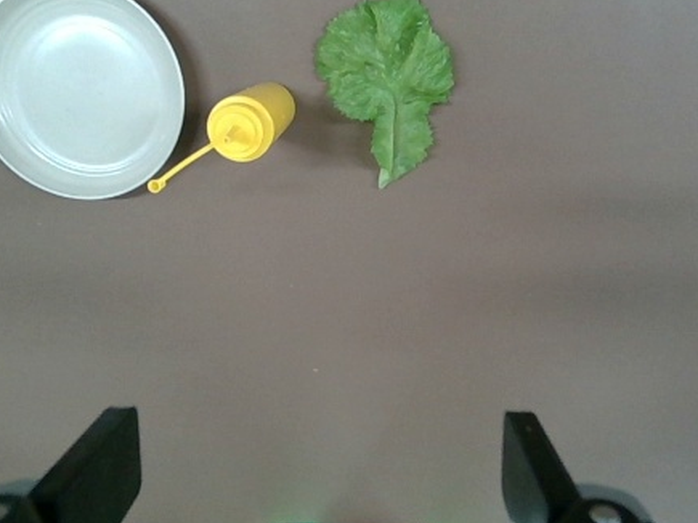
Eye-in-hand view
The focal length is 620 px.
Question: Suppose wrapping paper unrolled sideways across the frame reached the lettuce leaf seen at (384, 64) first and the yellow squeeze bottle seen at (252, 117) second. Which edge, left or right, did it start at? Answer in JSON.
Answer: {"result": "right"}

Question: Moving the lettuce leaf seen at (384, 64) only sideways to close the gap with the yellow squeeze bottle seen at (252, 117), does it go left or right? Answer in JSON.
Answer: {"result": "left"}

